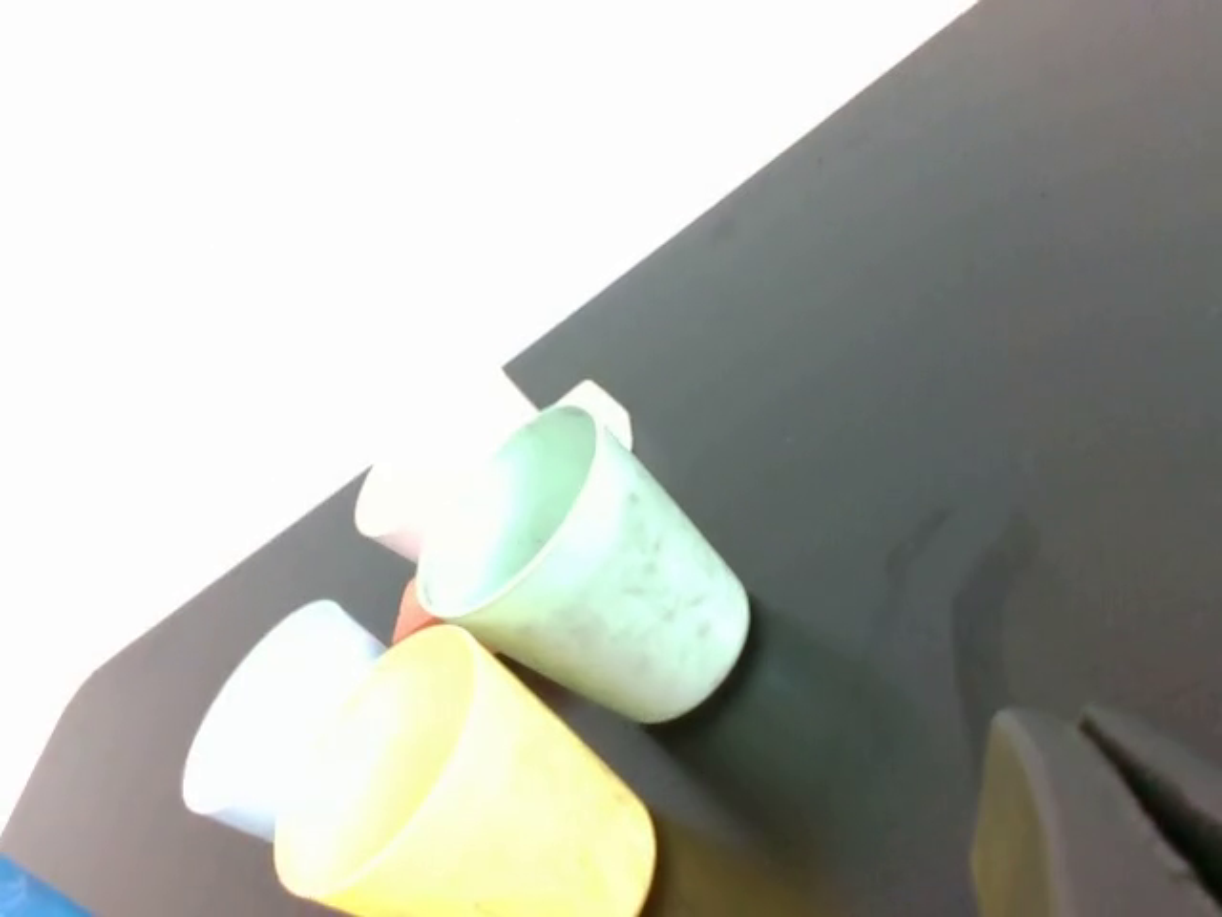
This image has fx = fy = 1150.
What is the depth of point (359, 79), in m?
0.576
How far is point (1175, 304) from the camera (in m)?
0.332
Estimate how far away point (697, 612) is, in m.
0.347
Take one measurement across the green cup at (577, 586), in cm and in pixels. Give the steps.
Actual size ≈ 10.4 cm
Opposite edges: (474, 466), (685, 713)
Size in the image = √((685 - 474)² + (713 - 466)²) = 325 px
